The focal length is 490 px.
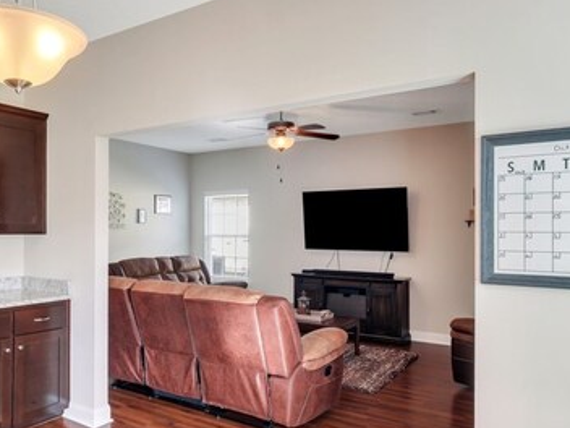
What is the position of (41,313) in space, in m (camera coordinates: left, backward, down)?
(1.81, -3.45, 0.74)

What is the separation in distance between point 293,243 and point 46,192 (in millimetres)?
4380

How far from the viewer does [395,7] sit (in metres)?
2.51

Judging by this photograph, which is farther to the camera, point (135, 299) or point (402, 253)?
point (402, 253)

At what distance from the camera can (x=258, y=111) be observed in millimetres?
2940

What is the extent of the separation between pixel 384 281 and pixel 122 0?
476 centimetres

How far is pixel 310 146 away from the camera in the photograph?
7.52 meters

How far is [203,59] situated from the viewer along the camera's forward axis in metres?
3.14

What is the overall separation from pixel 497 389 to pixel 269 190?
5.86 meters

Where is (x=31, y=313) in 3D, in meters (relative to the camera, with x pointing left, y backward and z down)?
(1.85, -3.37, 0.72)

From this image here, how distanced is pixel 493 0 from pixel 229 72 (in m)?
1.43

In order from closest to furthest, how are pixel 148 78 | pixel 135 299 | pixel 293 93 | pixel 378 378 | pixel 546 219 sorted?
pixel 546 219 → pixel 293 93 → pixel 148 78 → pixel 135 299 → pixel 378 378

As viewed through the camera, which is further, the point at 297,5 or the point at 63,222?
the point at 63,222

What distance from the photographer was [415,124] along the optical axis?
21.6ft

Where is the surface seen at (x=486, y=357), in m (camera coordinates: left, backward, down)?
(-0.87, -2.25, 0.63)

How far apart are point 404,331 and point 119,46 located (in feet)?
16.2

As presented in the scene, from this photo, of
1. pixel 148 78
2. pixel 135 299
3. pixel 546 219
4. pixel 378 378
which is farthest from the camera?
pixel 378 378

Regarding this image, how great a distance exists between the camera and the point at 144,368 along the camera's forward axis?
4.15 m

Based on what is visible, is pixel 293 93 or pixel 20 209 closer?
pixel 293 93

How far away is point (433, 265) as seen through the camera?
6.69m

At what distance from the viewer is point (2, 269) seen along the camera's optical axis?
3808mm

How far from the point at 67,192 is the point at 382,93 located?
2.48 meters

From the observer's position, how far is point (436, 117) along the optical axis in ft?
20.4
